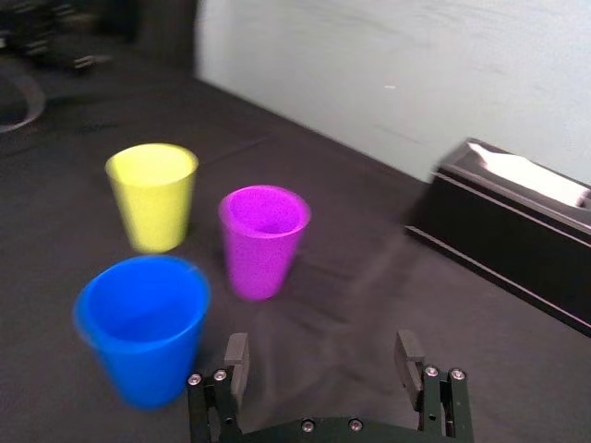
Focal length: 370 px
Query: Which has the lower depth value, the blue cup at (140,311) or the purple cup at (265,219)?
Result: the blue cup
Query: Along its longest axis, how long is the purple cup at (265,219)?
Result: 9.5 centimetres
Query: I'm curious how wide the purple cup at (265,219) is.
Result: 5.8 centimetres
